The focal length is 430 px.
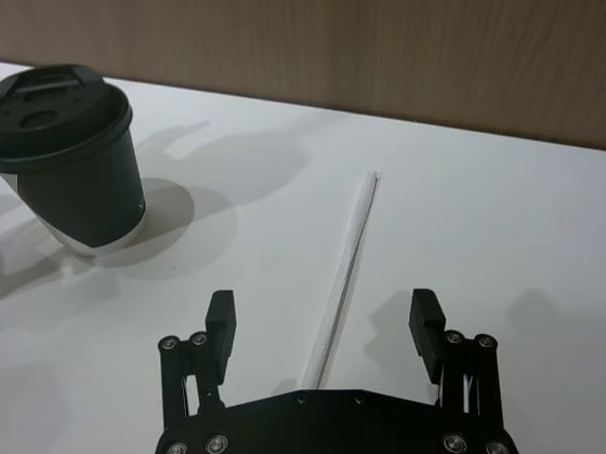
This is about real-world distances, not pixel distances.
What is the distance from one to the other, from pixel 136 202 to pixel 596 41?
0.35 m

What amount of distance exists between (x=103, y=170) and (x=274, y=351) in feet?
0.48

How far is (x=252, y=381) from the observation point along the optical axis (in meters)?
0.23

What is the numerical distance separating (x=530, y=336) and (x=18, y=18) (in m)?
0.59

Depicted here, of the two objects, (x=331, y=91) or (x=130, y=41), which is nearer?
(x=331, y=91)

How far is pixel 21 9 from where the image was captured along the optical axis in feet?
1.50

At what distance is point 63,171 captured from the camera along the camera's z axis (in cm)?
23.0

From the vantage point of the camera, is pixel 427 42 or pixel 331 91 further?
pixel 331 91

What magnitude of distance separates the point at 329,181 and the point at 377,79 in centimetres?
11.4

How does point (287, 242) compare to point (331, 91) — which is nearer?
point (287, 242)

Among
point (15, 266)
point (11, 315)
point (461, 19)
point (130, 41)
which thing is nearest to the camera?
point (11, 315)

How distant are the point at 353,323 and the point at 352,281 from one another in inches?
1.24

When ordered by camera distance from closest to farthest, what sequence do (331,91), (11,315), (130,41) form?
(11,315) < (331,91) < (130,41)

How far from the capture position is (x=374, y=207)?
32.5 centimetres

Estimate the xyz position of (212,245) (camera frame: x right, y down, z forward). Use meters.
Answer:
(-0.064, 0.013, 0.300)

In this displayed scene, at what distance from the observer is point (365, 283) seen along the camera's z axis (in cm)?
27.7

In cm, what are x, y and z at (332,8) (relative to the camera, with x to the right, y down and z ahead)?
(2.5, -18.5, 35.1)

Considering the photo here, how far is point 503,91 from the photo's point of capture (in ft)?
1.16

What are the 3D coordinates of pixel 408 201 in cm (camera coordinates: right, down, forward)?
(8.1, -2.0, 32.9)

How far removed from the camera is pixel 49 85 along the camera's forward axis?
0.813 feet

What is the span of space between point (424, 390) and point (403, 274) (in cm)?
7.9

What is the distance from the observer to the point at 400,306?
265 millimetres

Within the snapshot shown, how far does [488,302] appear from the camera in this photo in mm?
264
